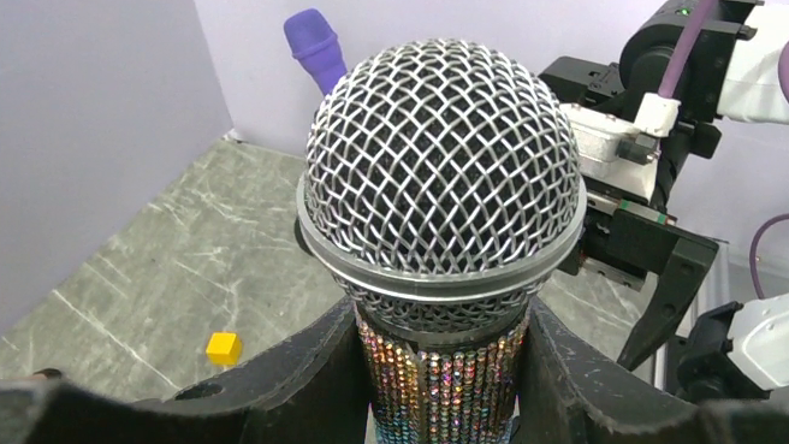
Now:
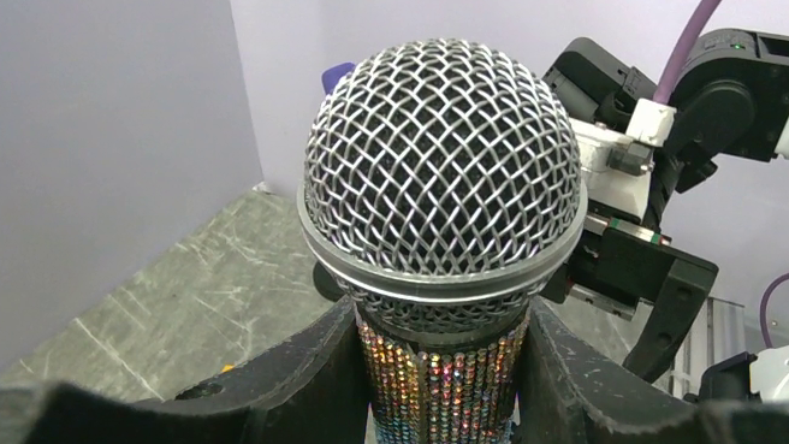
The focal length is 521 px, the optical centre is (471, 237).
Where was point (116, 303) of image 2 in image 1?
[93, 272]
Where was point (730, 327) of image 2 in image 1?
[716, 267]
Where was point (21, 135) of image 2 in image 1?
out of view
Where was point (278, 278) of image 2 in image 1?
[259, 235]
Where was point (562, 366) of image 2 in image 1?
on the gripper
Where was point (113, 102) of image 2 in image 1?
[56, 60]
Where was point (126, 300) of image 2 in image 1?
[104, 267]
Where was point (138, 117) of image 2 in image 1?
[87, 73]
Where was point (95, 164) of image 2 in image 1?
[47, 129]
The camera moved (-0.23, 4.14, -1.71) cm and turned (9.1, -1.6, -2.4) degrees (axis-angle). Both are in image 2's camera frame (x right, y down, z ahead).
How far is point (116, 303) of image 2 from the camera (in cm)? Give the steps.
Same point in image 1: (93, 272)
Lens distortion: small
With the camera's turn undone = (93, 272) rotated by (-9.1, 1.6, 2.4) degrees = (104, 339)
Parallax in y = 339 − 303 = 36 px
Pixels from centre = 339 − 237 = 102 px
Depth = (focal length × move down − pixels from centre × move ahead) / parallax = (521 × 4.14 − 102 × (-1.71)) / 36 = (2156.94 − (-174.42)) / 36 = 2331.36 / 36 = 64.8 cm
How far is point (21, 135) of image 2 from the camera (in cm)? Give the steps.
Same point in image 1: out of view, so can't triangulate
Depth ≈ 52.9 cm
